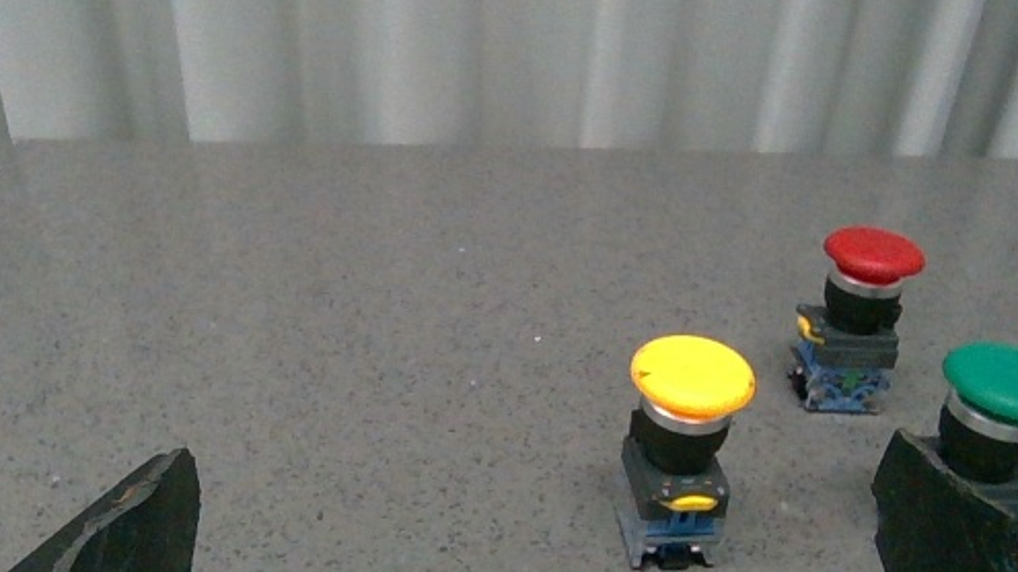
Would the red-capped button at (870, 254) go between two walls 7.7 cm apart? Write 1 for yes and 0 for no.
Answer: 1
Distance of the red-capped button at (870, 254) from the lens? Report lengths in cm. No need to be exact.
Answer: 33
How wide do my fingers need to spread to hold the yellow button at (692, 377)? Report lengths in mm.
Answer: 37
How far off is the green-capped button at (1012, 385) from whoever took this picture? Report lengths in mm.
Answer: 248
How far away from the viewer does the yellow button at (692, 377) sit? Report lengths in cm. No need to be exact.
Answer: 26
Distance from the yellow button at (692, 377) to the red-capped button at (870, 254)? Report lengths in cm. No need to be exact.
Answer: 12
